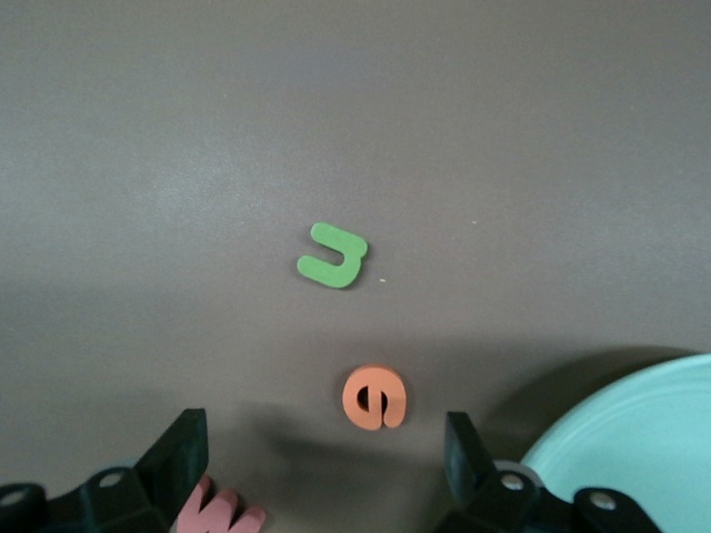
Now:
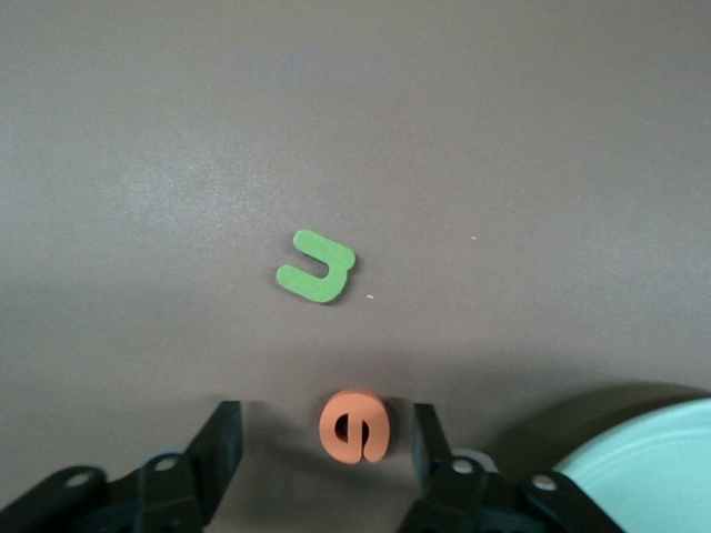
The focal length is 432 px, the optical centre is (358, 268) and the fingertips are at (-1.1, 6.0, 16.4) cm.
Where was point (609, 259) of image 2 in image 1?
[599, 235]
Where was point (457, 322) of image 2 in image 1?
[462, 299]
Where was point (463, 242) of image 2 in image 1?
[465, 227]
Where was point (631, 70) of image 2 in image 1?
[615, 59]
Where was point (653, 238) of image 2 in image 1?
[640, 214]
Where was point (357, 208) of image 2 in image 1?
[366, 200]
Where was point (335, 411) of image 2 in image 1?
[356, 384]
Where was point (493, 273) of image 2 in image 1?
[494, 254]
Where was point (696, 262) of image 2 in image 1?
[680, 234]
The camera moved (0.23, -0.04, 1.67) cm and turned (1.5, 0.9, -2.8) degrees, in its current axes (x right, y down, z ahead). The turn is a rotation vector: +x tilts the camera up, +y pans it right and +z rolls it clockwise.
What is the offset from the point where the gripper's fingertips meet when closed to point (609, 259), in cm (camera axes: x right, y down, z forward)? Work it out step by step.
Same point in image 1: (599, 235)
Lens distortion: small
Without the rotation = (599, 235) rotated by (-1.5, -0.9, 2.8) degrees = (591, 258)
Parallax in x = 591 - 609 = -18 px
Pixels from centre = 591 - 358 = 233 px
Depth = (focal length · move right - pixels from centre · move ahead) / parallax = (432 · 0.23 - 233 · 1.67) / (-18) = (99.36 - 389.11) / (-18) = -289.75 / (-18) = 16.1 cm
Right of the camera = (x - centre x) · depth / focal length = (609 - 358) · 16.1 / 432 = 9.4 cm
Down from the camera = (y - centre y) · depth / focal length = (259 - 268) · 16.1 / 432 = -0.3 cm
From the fingertips = (right, down, depth) - fingertips = (9.4, -0.3, 16.1) - (-1.1, 6.0, 16.4) = (10.5, -6.3, -0.3) cm
Is that point where the fingertips would close? no
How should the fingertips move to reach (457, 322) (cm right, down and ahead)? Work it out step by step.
Same point in image 1: (462, 299)
Lens distortion: small
Without the rotation = (462, 299) rotated by (-1.5, -0.9, 2.8) degrees = (453, 315)
Parallax in y = 315 - 322 = -7 px, too small to triangulate
Estimated depth ≈ 16.3 cm
Right of the camera = (x - centre x) · depth / focal length = (457 - 358) · 16.3 / 432 = 3.7 cm
Down from the camera = (y - centre y) · depth / focal length = (322 - 268) · 16.3 / 432 = 2.0 cm
From the fingertips = (right, down, depth) - fingertips = (3.7, 2.0, 16.3) - (-1.1, 6.0, 16.4) = (4.8, -4.0, -0.1) cm
Is that point where the fingertips would close? no
